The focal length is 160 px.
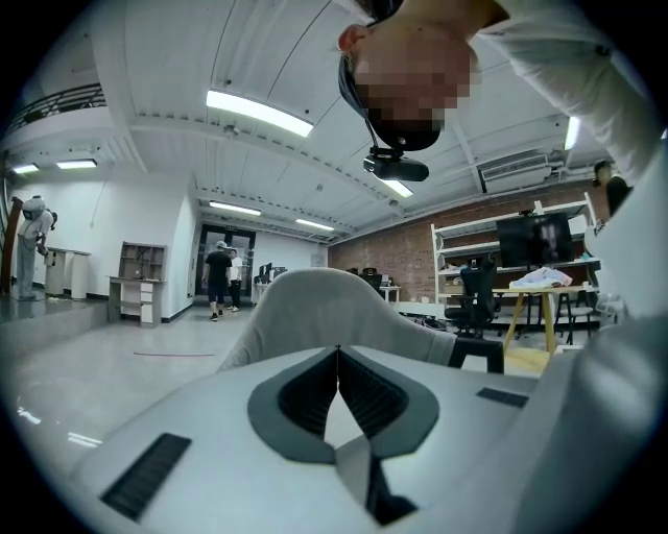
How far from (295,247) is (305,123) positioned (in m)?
4.134

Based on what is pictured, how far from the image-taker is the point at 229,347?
1639 millimetres

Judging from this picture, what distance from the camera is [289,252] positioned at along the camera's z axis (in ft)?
16.930

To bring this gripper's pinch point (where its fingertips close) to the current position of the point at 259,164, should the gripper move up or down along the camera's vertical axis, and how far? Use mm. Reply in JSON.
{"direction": "up", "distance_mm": 1966}

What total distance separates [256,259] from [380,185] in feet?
13.317

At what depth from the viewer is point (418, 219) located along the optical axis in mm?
3822

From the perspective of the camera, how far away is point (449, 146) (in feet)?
5.781

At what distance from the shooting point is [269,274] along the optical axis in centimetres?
347.9

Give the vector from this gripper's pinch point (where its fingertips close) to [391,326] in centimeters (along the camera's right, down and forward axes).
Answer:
(13.3, 9.1, 24.1)

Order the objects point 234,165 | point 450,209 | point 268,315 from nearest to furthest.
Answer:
point 268,315, point 234,165, point 450,209

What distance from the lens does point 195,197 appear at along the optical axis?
2.878 m

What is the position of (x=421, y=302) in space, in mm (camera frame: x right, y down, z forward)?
(2226, 909, 3624)

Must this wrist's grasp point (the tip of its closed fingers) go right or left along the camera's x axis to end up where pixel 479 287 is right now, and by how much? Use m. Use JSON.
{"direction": "right", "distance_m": 2.071}

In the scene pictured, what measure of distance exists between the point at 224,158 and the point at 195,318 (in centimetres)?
319.8

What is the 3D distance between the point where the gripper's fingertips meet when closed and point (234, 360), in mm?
187

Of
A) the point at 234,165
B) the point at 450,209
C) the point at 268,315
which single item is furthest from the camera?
the point at 450,209

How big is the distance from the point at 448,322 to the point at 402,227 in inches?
108.70

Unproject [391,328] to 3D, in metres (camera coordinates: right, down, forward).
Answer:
(0.141, 0.147, 0.350)

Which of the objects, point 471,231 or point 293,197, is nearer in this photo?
point 471,231

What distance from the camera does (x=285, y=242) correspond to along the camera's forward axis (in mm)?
5115

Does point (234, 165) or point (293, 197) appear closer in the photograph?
point (234, 165)

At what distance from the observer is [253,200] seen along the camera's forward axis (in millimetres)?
3731

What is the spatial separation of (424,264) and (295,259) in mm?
3932

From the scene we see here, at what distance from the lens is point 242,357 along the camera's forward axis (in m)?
0.190

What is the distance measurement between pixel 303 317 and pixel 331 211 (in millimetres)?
4518

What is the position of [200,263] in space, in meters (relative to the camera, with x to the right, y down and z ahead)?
(-4.082, -0.119, 4.015)

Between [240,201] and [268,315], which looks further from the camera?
[240,201]
